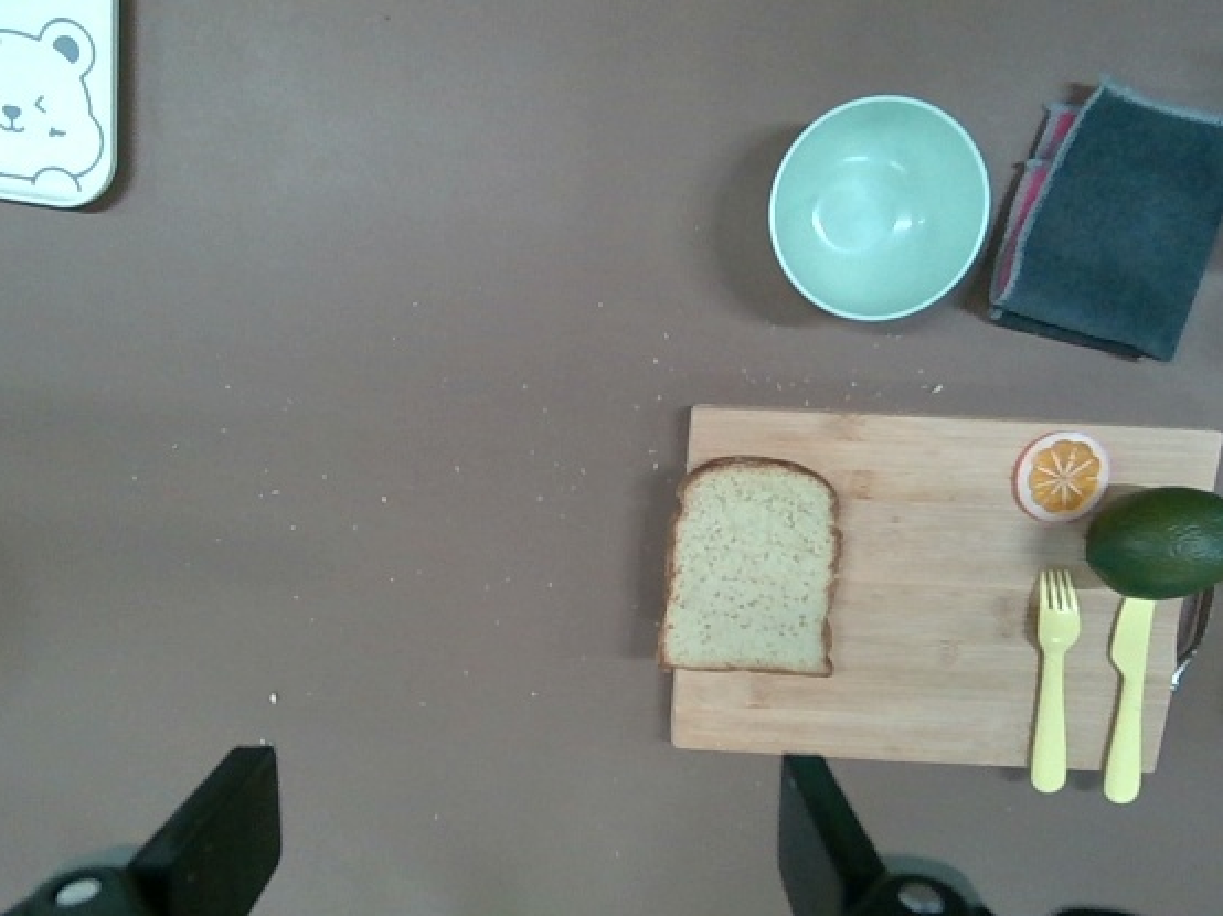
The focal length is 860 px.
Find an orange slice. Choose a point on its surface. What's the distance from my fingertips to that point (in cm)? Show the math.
Where the fingertips would meet: pixel (536, 773), depth ≈ 16.4 cm
Orange slice: pixel (1065, 469), depth ≈ 52.7 cm
Ahead = object depth - fingertip depth = 52.7 - 16.4 = 36.3 cm
Right of the fingertips ≈ 30.4 cm
Down from the fingertips ≈ -5.6 cm
Distance = sqrt(ahead^2 + right^2 + down^2) = sqrt(36.3^2 + 30.4^2 + (-5.6)^2) = 47.7 cm
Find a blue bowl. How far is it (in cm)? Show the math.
Location: (879, 204)
Opposite edges: (879, 96), (879, 318)
Size in pixels = 318 - 96 = 222 px
True size ≈ 12.0 cm
Distance from the camera = focal length * true size / size in pixels = 860 * 12.0 / 222 = 46.5 cm
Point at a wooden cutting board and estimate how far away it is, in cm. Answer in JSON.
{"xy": [932, 680], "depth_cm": 56.7}
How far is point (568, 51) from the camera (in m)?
0.507
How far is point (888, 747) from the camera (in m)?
0.580
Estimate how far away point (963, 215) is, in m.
0.472
